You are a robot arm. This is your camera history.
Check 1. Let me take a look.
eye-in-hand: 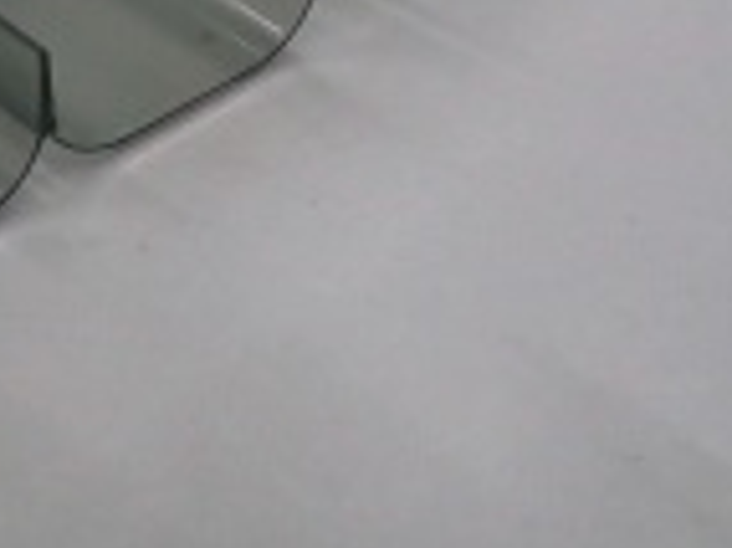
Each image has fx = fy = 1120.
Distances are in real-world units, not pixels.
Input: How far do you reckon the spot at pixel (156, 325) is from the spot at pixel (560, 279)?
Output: 6.2 cm.
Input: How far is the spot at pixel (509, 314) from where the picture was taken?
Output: 16.6 cm.
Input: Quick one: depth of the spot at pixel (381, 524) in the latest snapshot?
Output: 13.9 cm.
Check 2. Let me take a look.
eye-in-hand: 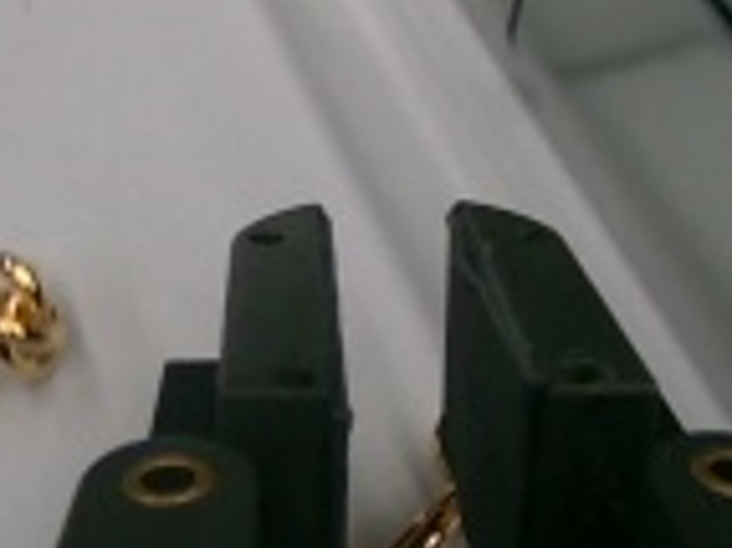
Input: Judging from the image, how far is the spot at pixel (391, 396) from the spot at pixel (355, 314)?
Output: 1.2 cm.
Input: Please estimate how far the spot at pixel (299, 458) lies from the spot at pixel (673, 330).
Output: 7.7 cm.
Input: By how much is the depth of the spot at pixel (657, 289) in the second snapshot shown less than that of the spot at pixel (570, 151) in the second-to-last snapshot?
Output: 5.4 cm.
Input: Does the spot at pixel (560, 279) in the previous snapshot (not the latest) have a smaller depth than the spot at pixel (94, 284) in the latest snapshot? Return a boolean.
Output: False
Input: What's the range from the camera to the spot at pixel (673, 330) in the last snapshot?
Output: 13.7 cm.
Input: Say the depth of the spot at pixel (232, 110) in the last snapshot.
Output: 15.1 cm.
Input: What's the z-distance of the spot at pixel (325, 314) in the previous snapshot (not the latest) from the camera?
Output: 16.1 cm.
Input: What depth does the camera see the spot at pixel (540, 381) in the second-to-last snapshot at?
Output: 15.8 cm.
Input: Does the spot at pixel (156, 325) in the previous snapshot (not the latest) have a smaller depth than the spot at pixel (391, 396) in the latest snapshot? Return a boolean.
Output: False
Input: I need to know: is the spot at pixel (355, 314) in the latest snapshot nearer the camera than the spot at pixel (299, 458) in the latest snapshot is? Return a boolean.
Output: False
